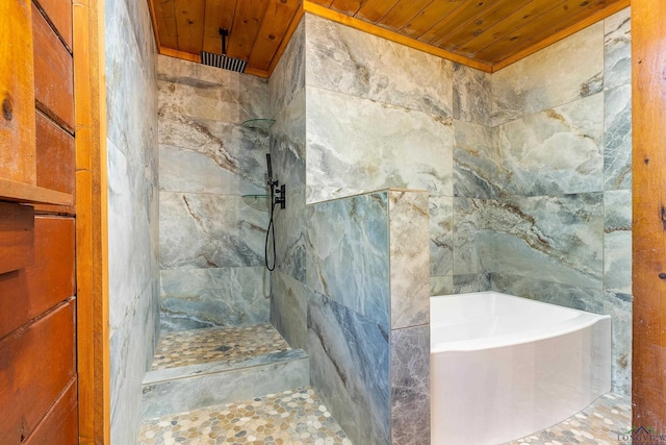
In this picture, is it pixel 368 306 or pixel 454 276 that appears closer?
pixel 368 306

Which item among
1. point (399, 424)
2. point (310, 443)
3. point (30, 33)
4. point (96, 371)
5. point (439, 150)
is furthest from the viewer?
point (439, 150)

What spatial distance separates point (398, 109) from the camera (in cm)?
212

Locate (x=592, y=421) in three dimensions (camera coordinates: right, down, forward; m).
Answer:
(1.29, 0.99, 1.50)

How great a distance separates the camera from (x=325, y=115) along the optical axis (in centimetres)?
185

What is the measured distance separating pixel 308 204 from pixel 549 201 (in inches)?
65.9

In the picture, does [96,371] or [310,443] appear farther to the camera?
[310,443]

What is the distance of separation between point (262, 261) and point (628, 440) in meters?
2.36

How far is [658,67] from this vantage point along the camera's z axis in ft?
1.65

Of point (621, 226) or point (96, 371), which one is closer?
point (96, 371)

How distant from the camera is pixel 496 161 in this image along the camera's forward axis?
2.47 metres

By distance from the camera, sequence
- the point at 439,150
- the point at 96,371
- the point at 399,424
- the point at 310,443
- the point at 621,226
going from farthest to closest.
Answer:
the point at 439,150 → the point at 621,226 → the point at 310,443 → the point at 399,424 → the point at 96,371

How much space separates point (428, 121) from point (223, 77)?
1680 millimetres

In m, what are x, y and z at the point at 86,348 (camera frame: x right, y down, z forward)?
(-0.63, 0.32, 0.78)

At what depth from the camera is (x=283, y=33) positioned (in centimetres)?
209

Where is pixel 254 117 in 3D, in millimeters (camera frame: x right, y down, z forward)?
(-664, -888, 2557)

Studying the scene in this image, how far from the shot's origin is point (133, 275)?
1.25 metres

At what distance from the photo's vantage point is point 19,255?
0.51 meters

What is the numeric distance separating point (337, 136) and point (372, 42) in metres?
0.70

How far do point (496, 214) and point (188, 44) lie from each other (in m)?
2.71

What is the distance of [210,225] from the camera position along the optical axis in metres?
2.44

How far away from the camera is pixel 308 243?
182 cm

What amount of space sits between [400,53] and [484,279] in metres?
1.86
